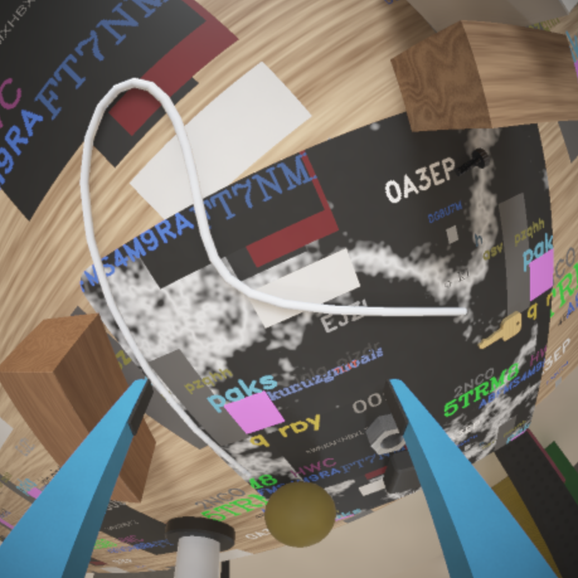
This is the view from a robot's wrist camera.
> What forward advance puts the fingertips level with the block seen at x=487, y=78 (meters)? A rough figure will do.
0.02 meters
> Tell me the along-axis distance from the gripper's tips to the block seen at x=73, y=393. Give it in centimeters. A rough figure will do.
2 centimeters
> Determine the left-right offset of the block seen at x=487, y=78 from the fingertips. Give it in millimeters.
Right by 79 millimeters
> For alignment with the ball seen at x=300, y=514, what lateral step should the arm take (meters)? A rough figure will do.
Right by 0.03 meters
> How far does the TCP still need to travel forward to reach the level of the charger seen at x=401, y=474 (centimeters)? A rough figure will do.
6 centimeters
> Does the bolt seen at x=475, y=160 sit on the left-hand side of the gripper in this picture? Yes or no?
No
